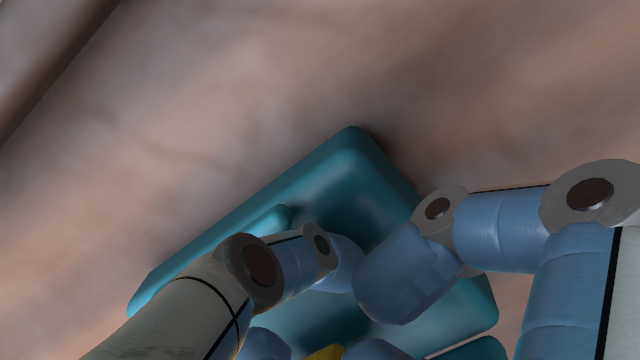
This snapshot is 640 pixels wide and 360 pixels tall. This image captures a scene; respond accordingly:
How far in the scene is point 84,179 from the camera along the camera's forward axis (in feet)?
0.519

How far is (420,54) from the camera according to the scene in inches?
4.82

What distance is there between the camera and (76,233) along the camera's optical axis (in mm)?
172

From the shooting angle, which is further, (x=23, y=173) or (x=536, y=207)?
(x=23, y=173)

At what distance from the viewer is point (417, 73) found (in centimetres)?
12.5

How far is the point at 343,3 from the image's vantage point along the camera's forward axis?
0.118m

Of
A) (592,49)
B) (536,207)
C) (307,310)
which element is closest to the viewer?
(536,207)

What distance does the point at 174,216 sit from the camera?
16.1cm

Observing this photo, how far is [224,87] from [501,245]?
96 millimetres

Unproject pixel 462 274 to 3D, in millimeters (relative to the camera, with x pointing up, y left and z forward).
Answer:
(-19, -28, 85)

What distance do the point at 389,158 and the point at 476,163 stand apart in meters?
0.028

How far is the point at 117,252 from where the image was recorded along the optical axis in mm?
174

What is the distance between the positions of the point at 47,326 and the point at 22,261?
1.55 inches

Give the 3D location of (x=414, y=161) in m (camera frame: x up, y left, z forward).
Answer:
(0.006, -0.031, 0.139)

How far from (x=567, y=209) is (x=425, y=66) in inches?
2.88

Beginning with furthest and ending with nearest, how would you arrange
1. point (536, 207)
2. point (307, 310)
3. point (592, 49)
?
1. point (307, 310)
2. point (592, 49)
3. point (536, 207)

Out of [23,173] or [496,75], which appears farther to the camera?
[23,173]

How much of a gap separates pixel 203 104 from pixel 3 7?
56mm

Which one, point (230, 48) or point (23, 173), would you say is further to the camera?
point (23, 173)

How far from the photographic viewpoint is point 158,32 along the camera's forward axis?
0.128 meters

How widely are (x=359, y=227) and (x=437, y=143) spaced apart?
0.038 meters

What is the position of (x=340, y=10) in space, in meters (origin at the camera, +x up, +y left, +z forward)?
(0.047, -0.006, 0.119)

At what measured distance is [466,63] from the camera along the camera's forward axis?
0.122 meters
